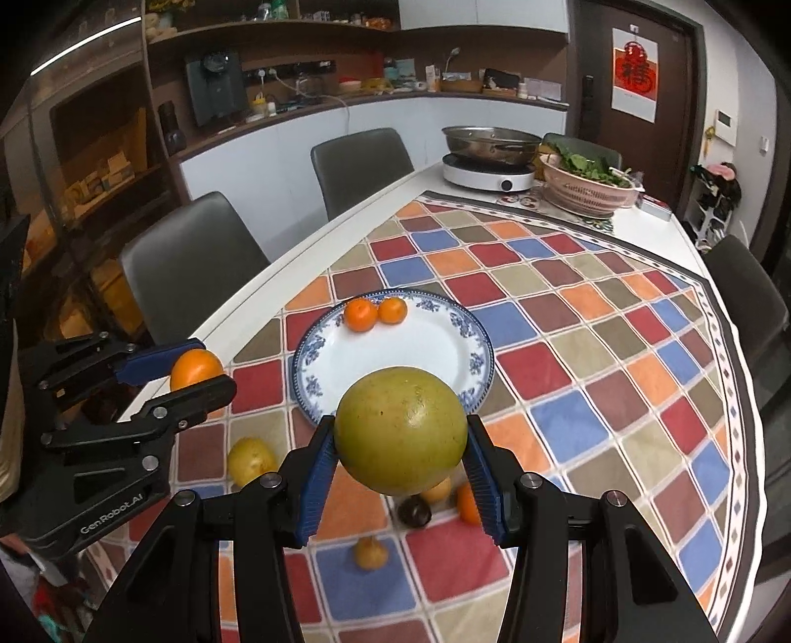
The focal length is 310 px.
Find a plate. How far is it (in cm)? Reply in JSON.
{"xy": [395, 356], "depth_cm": 33.4}
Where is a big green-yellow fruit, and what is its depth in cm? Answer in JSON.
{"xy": [401, 431], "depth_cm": 8.7}
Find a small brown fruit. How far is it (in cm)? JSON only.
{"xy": [371, 551], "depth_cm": 18.3}
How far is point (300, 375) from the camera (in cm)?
31.4
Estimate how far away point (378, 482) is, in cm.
8.9
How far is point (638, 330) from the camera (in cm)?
33.3
